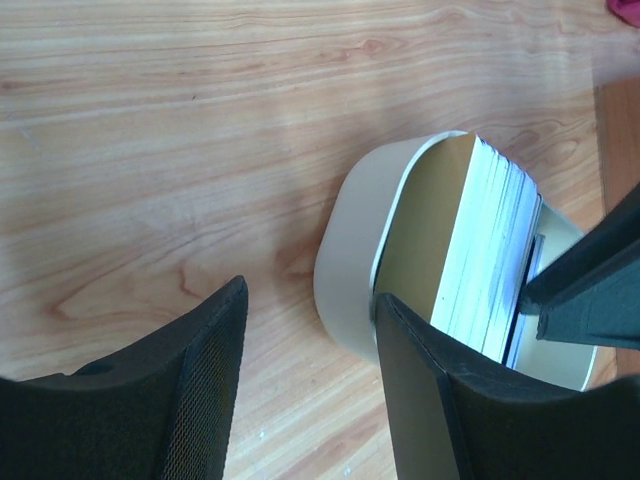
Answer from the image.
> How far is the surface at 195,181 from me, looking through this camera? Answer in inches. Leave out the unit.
6.2
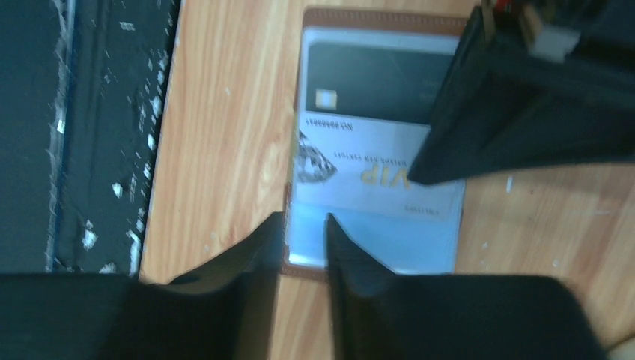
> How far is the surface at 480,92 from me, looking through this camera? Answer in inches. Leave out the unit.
4.5
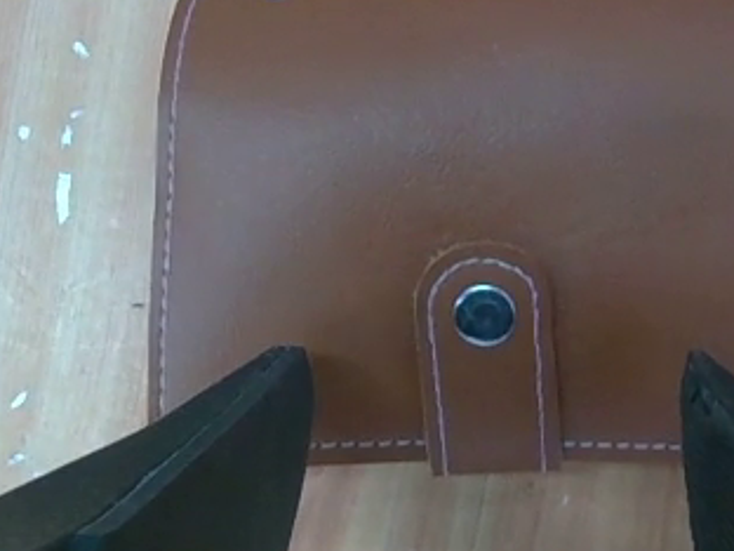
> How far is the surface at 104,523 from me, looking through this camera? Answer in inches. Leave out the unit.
3.5
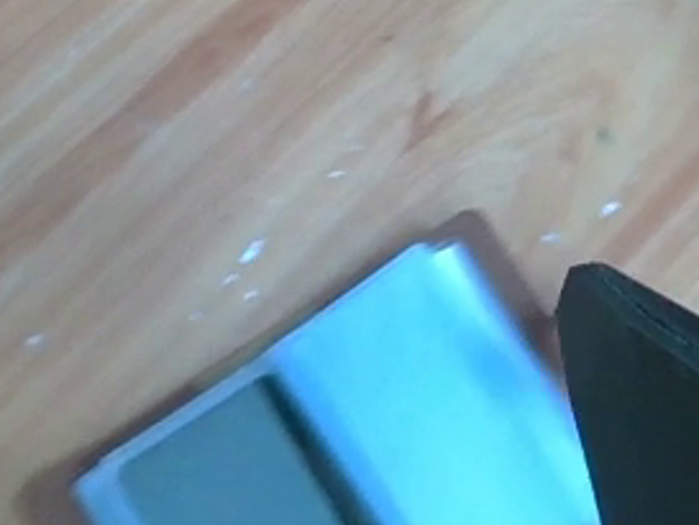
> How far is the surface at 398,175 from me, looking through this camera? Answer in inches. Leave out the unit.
14.3
